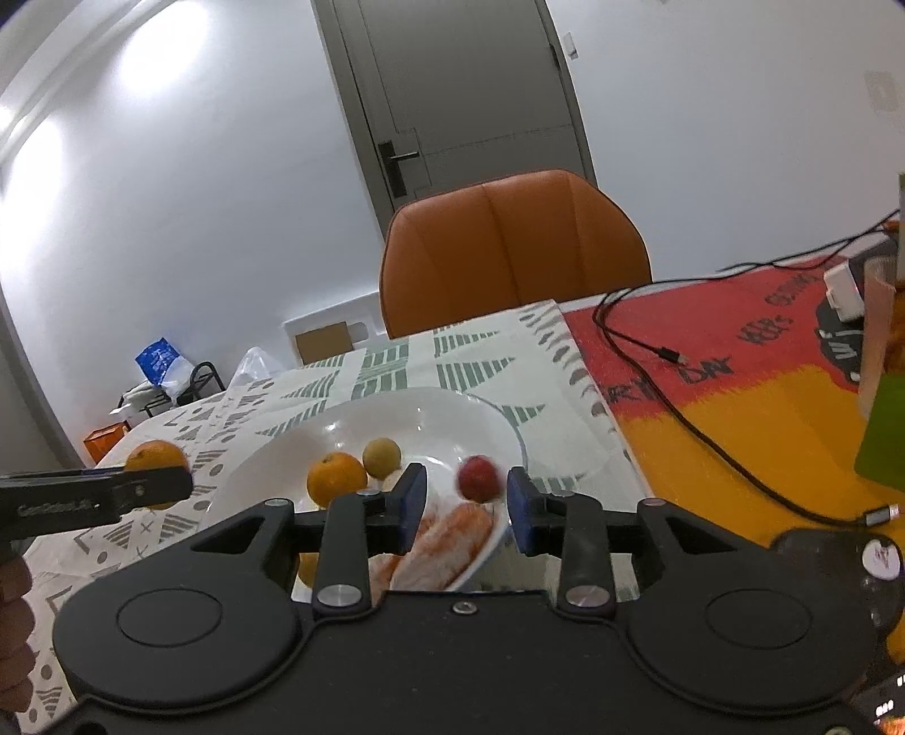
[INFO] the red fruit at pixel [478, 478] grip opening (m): 0.02
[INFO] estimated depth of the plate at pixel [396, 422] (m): 0.29
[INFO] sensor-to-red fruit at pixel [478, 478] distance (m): 0.20
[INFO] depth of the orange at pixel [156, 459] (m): 0.18
